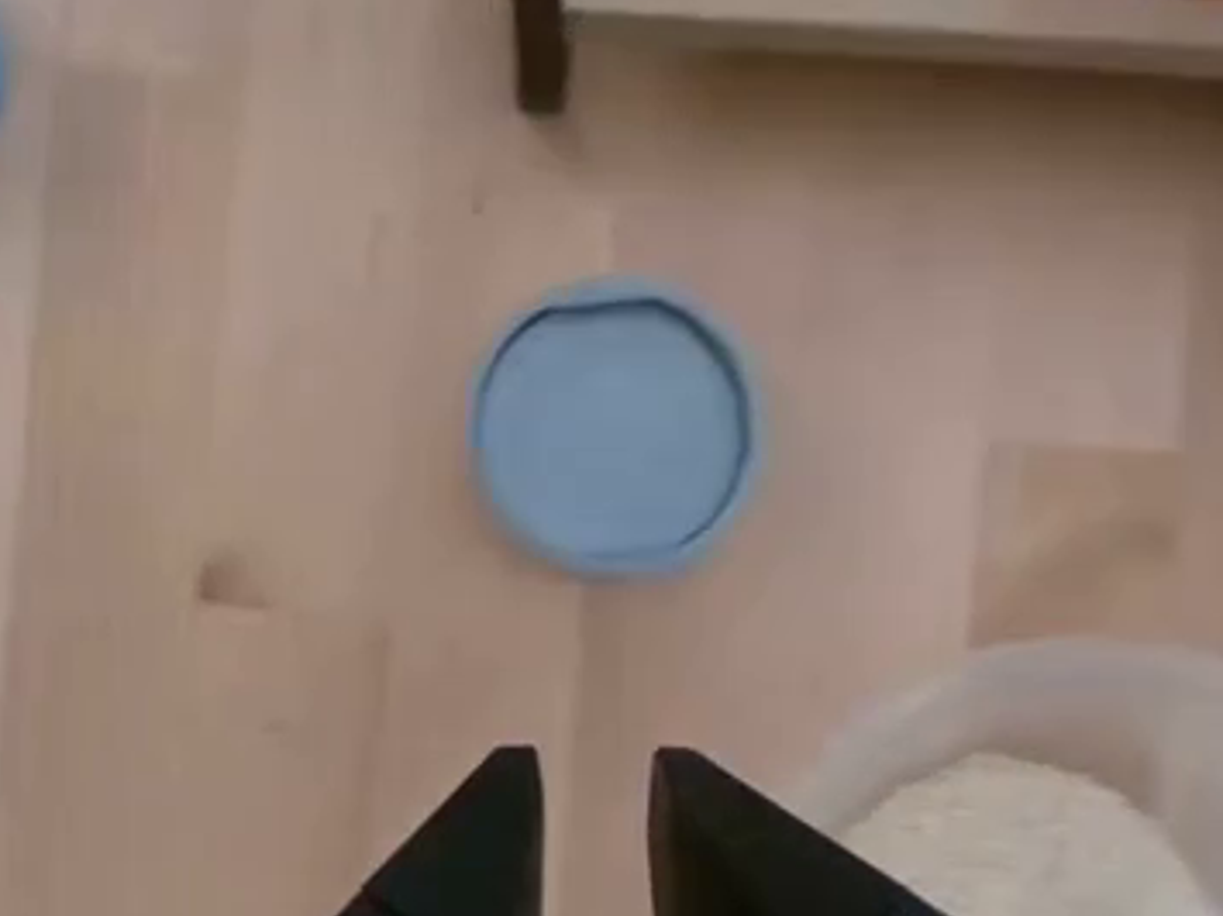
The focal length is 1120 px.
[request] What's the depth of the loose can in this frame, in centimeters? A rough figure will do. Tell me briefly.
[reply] Roughly 24 centimetres.
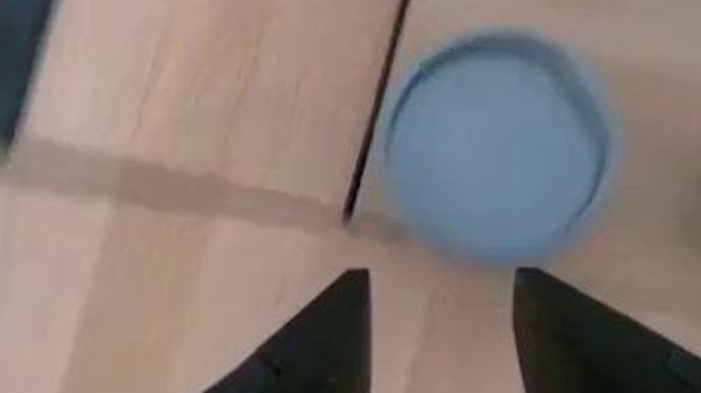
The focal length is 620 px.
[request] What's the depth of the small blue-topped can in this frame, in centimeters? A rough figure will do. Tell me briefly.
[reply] Roughly 16 centimetres.
